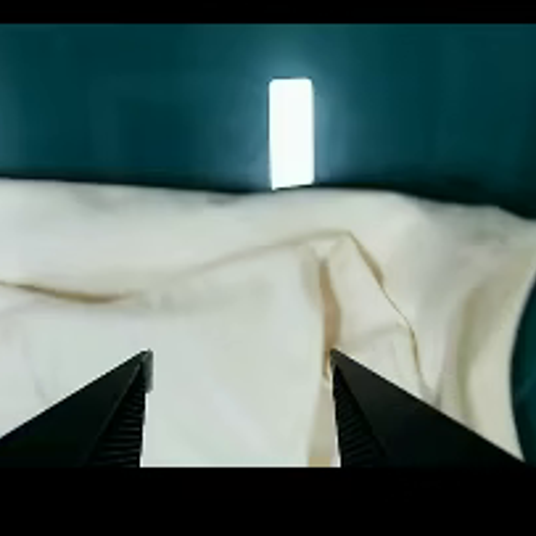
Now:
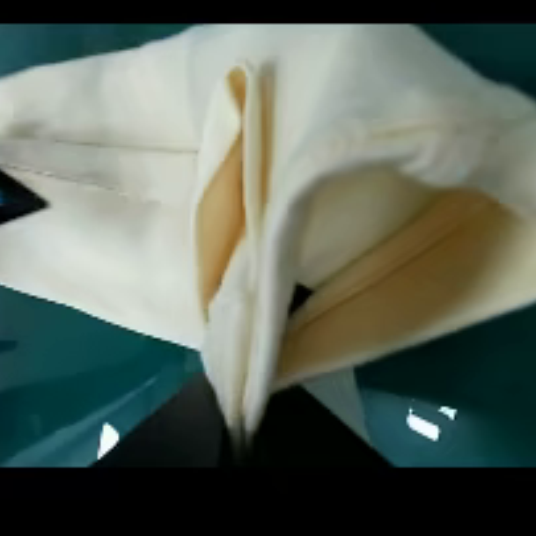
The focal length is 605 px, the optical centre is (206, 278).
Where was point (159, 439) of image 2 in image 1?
on the gripper
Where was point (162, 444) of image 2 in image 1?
on the gripper
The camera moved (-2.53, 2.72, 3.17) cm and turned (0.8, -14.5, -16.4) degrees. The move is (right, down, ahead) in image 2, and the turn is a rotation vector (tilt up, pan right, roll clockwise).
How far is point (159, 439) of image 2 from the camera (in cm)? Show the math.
In image 1: it moves with the camera, so can't triangulate
Depth by eye ≈ 11.5 cm
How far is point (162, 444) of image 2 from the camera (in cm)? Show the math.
In image 1: it moves with the camera, so can't triangulate
Depth by eye ≈ 11.2 cm
